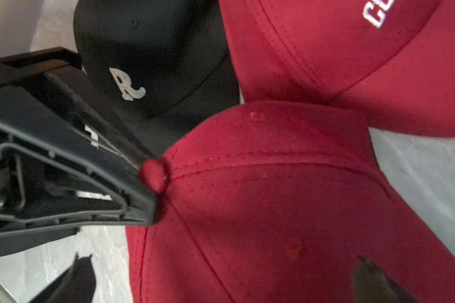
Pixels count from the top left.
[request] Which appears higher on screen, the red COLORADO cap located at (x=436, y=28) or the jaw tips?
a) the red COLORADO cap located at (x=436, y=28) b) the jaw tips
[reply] a
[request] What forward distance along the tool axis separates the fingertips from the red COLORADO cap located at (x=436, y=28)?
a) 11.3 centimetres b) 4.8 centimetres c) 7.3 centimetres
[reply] a
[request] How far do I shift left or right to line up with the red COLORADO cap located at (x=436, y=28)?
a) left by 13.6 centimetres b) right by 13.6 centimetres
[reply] b
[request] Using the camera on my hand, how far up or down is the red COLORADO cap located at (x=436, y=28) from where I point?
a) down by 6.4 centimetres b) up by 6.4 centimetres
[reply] b
